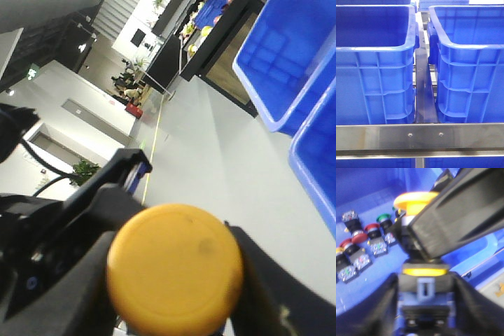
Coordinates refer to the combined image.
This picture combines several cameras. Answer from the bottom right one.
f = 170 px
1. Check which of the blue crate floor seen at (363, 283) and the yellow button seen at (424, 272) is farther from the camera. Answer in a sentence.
The blue crate floor lies farther out.
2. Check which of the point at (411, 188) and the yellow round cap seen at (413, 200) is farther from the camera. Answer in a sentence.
The point at (411, 188) lies farther out.
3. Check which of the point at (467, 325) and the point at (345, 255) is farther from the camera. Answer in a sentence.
The point at (345, 255) lies farther out.
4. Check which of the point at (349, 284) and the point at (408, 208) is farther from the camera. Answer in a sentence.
The point at (349, 284) lies farther out.
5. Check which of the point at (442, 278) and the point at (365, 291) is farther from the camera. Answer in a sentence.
The point at (365, 291) lies farther out.
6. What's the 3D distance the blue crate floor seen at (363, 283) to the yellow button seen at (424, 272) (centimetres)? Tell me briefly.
Best guess: 32.9cm.
